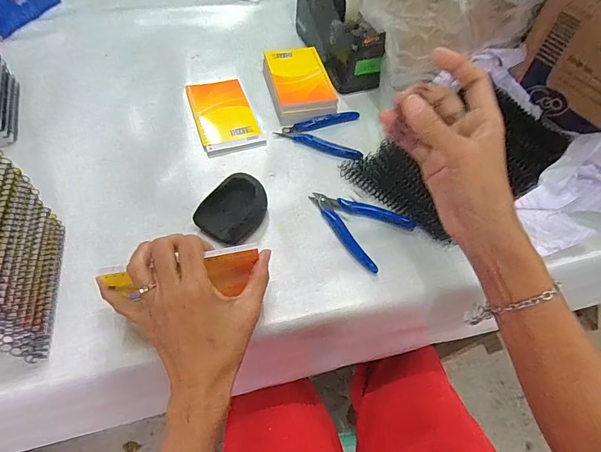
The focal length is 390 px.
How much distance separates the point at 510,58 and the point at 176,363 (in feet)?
1.73

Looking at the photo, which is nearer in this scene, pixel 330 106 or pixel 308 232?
pixel 308 232

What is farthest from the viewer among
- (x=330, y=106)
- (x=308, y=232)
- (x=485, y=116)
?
(x=330, y=106)

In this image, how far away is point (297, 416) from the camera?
1.735 feet

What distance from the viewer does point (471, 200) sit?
286 millimetres

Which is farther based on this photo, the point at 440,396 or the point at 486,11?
the point at 440,396

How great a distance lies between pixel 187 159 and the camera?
49.9cm

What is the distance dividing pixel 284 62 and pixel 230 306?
0.39m

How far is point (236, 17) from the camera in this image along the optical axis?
67.9cm

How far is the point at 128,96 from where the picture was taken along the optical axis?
1.823 ft

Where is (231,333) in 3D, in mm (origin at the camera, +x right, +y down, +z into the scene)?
(-57, 89, 324)

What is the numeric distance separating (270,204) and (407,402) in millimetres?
338

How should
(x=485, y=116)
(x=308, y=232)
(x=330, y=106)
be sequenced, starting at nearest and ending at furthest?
(x=485, y=116), (x=308, y=232), (x=330, y=106)

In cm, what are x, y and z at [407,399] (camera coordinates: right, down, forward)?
(15.0, 24.3, 55.2)

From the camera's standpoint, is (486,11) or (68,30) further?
(68,30)

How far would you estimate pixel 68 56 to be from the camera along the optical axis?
0.60 metres

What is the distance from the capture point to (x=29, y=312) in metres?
0.35

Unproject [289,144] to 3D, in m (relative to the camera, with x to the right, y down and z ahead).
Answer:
(-0.015, -0.108, 0.523)

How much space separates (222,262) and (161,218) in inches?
5.72

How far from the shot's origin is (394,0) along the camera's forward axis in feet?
1.54

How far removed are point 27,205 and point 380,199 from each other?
0.37 metres

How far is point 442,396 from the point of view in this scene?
55.3cm

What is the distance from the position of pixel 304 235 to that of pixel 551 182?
0.971 feet
